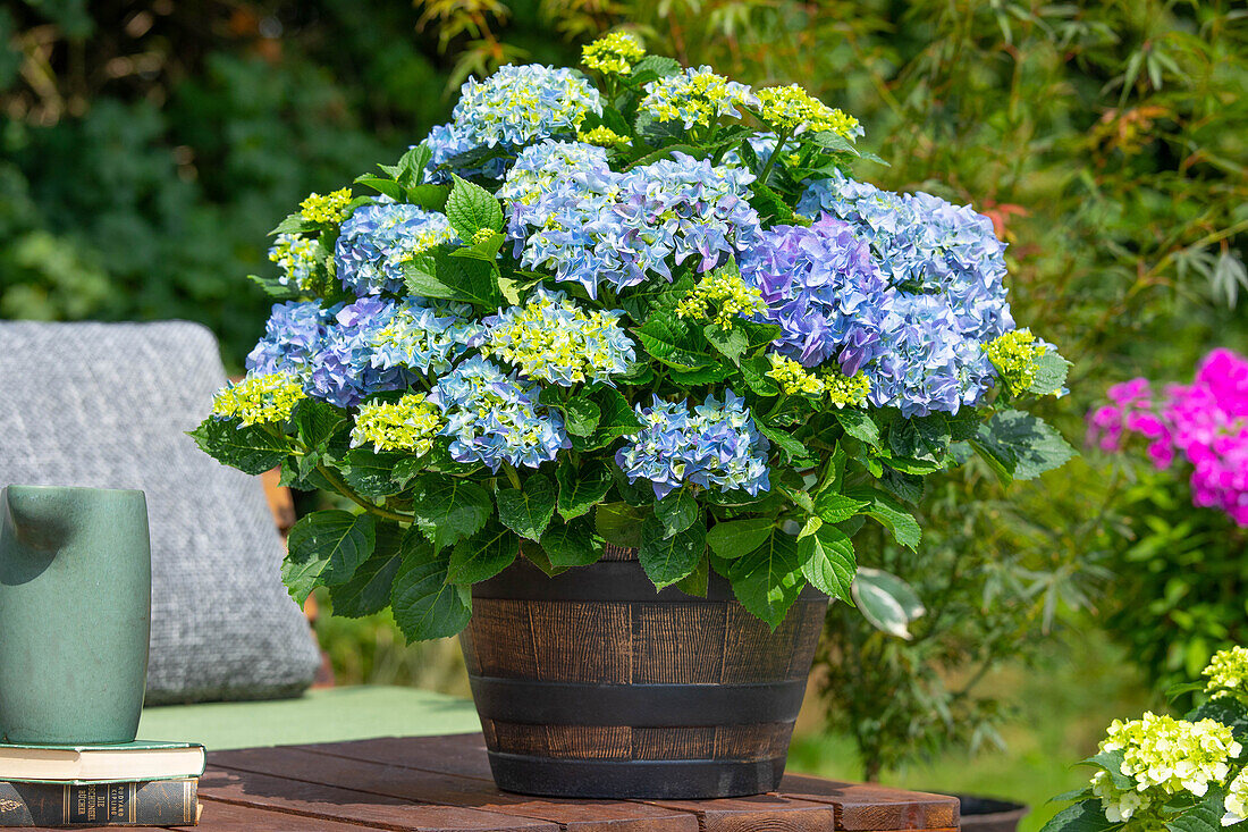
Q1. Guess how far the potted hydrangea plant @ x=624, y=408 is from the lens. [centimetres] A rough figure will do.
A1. Looks like 162 centimetres.

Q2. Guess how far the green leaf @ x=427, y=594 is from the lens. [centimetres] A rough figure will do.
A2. Looks like 170 centimetres.

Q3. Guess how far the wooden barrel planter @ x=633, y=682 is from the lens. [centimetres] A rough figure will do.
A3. Looks like 172 centimetres.

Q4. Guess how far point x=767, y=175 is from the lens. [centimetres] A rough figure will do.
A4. Looks like 176 centimetres.

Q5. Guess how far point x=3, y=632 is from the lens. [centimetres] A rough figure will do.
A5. Looks like 167 centimetres.

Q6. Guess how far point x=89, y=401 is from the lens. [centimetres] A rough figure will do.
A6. Looks like 257 centimetres.

